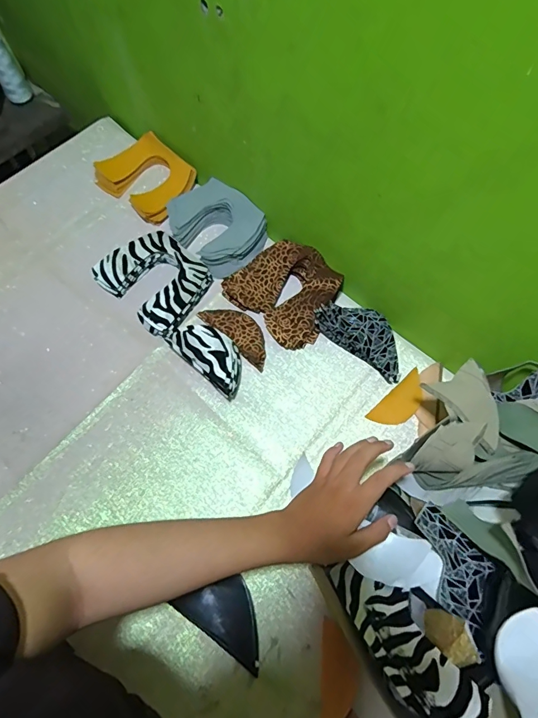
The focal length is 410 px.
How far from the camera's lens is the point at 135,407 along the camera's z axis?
1.888 feet

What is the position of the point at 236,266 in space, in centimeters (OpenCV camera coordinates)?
(-5.1, -14.6, 64.7)

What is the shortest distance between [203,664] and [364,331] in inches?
18.21

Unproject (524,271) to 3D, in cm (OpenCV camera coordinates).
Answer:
(26.4, -9.1, 42.5)

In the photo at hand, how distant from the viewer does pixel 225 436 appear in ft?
1.852

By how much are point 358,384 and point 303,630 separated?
31.7 cm

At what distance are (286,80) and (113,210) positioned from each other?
39.3 centimetres

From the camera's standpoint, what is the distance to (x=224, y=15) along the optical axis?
440mm

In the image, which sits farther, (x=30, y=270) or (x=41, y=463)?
(x=30, y=270)

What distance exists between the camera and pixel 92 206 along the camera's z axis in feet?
2.303

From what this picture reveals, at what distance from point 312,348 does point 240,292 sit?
0.451 ft

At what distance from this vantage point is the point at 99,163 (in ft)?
2.325

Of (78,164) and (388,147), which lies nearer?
(388,147)

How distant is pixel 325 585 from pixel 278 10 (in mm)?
560

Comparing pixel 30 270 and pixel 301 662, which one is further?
pixel 30 270

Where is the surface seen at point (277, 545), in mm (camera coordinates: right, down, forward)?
(8, 175, 386)

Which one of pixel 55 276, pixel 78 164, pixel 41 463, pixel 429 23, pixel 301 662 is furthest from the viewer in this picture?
pixel 78 164

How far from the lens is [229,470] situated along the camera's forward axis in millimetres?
547

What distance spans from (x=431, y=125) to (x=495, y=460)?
13.79 inches

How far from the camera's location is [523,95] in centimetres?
35.1

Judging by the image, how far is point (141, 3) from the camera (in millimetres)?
528

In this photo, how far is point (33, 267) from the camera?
66.6 centimetres

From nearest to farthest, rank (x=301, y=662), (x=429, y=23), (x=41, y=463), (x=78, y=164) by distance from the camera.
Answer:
(x=429, y=23) < (x=301, y=662) < (x=41, y=463) < (x=78, y=164)
